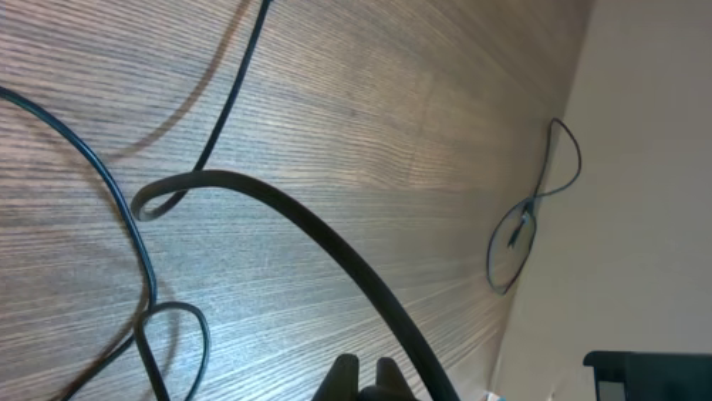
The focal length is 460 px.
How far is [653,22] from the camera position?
0.686 m

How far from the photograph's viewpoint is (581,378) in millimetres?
737

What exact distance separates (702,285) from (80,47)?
0.790 metres

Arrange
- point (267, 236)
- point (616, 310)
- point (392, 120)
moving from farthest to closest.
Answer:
point (616, 310), point (392, 120), point (267, 236)

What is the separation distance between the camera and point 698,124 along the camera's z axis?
651 millimetres

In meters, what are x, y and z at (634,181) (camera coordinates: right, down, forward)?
(0.430, -0.030, 0.695)

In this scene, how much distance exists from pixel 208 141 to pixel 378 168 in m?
0.156

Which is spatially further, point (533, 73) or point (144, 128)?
point (533, 73)

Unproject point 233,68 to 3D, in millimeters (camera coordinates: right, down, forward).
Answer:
(-61, -65, 234)

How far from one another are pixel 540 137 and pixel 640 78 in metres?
0.187

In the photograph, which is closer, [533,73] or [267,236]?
[267,236]

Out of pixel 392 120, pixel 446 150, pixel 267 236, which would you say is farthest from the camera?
pixel 446 150

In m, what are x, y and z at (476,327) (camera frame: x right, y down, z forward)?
(0.180, 0.189, 0.674)

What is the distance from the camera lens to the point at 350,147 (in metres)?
0.324

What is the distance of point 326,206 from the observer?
31.9cm

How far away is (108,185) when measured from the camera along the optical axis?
0.193 metres

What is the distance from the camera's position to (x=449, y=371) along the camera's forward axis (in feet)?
2.072

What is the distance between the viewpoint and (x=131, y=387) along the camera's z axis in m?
0.231

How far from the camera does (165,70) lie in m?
0.206

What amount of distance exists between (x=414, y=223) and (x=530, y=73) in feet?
0.934

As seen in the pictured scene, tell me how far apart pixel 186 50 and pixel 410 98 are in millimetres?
197

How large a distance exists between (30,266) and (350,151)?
0.198m

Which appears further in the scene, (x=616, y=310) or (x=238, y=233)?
(x=616, y=310)
